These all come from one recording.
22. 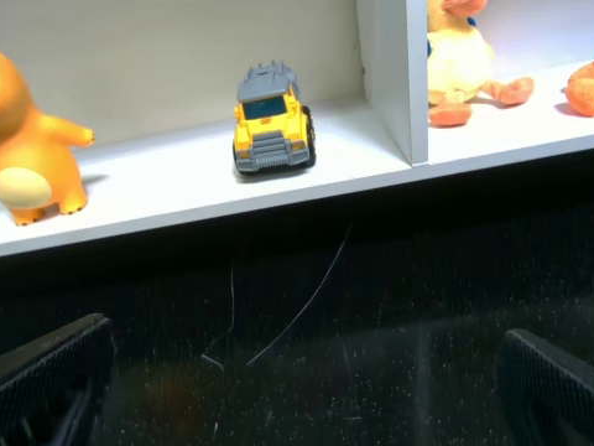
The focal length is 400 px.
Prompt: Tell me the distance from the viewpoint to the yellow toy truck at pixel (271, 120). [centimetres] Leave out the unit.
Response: 30.0

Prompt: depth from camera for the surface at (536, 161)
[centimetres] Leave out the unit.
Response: 42.1

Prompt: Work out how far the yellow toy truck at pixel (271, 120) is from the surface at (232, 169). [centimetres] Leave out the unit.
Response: 6.5

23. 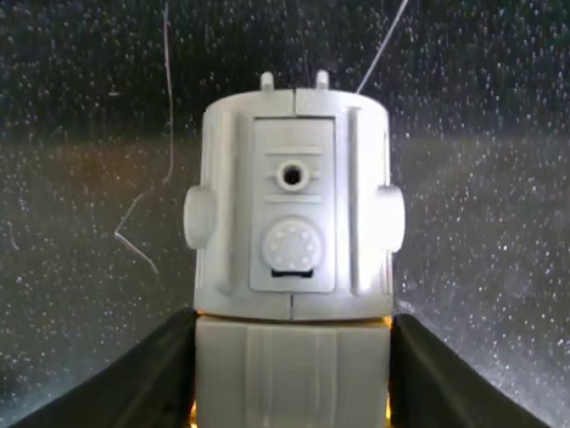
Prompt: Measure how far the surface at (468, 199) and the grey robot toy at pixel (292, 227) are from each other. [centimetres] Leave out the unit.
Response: 9.8

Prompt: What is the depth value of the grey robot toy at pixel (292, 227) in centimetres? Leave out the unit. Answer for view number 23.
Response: 7.7

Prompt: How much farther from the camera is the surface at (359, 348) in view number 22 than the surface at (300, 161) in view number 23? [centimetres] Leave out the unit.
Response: 19.9

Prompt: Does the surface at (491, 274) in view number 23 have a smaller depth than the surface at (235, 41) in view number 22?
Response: yes

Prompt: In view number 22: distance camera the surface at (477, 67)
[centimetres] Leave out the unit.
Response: 33.8

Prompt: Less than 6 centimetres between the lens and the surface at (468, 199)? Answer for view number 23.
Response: no

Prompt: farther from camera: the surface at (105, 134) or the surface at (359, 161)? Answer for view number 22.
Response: surface at (105, 134)

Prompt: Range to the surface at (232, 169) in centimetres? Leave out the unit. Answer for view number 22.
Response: 34.4

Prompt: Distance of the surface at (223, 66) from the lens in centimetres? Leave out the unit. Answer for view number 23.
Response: 16.5

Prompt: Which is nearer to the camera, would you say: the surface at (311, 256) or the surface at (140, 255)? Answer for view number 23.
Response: surface at (311, 256)

